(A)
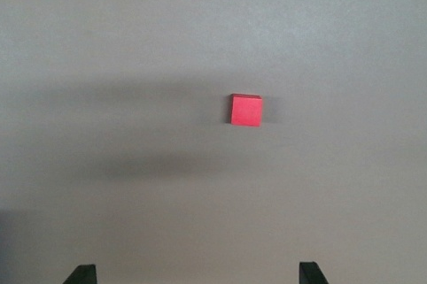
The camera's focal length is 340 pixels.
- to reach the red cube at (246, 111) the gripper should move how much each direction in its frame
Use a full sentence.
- In the end effector's own frame, reaching the red cube at (246, 111) takes a move of 43 mm right, 71 mm up and 266 mm forward.
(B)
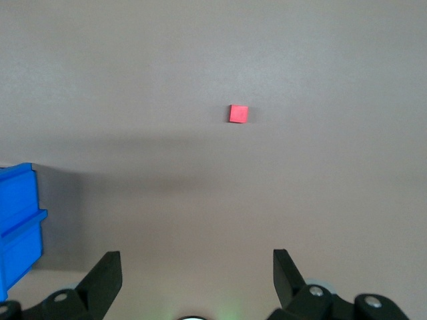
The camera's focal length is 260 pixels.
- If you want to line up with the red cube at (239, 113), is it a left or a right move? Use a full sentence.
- For alignment with the red cube at (239, 113), the direction of travel is right.
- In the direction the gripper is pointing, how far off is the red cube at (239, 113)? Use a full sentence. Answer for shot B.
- The forward offset of the red cube at (239, 113) from the gripper's fingertips along the gripper's pointing direction is 399 mm.
